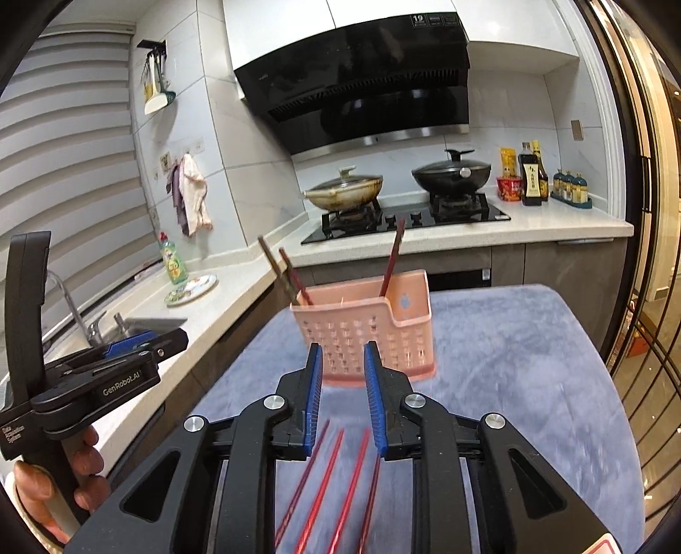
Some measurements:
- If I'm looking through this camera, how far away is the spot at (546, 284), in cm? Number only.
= 69.7
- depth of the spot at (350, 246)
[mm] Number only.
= 820
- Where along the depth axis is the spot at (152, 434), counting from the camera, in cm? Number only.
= 34.4
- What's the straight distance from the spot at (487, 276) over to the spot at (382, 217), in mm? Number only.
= 506
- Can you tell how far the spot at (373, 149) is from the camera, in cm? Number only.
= 117.5
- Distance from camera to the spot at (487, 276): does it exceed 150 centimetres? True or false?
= false
